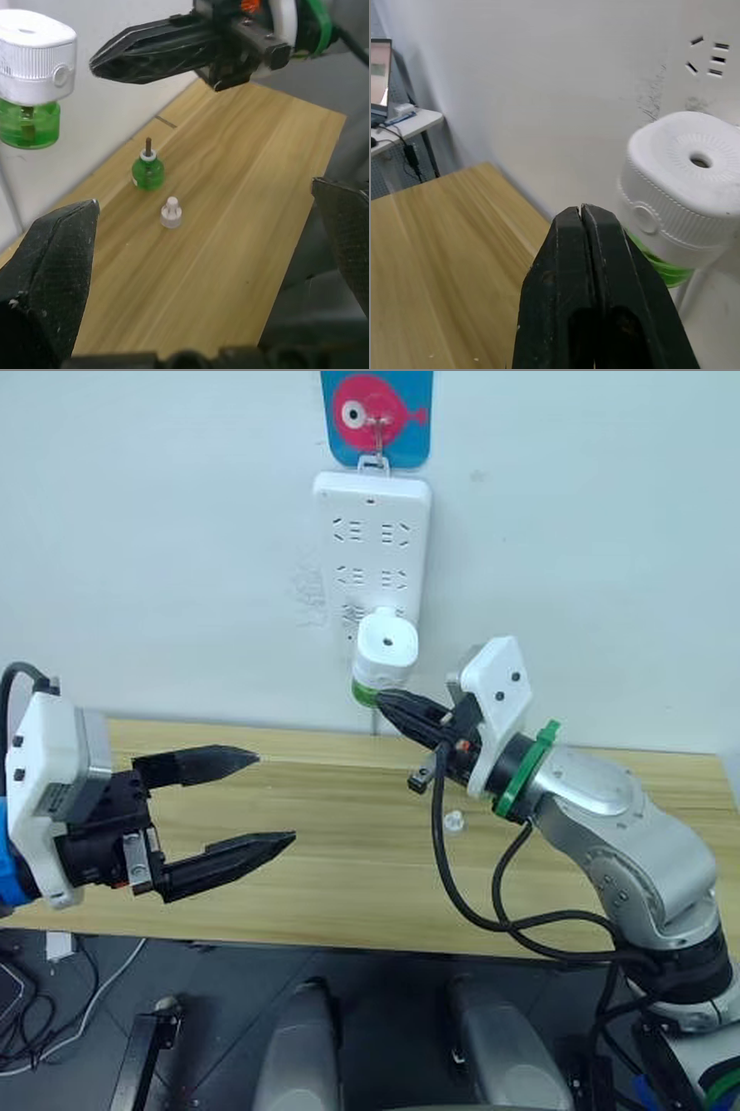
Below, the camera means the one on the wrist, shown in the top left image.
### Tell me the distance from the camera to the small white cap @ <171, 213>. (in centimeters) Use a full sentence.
The range from the camera to the small white cap @ <171, 213> is 38.6 cm.

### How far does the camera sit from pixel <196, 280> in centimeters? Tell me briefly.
Pixel <196, 280> lies at roughly 34.7 cm from the camera.

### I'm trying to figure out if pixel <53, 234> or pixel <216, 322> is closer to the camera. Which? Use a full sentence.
Comparing how far pixel <53, 234> and pixel <216, 322> are from the camera, the nearer is pixel <53, 234>.

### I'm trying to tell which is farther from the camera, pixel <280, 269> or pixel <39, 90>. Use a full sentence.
Looking at pixel <280, 269> and pixel <39, 90>, the one further back is pixel <280, 269>.

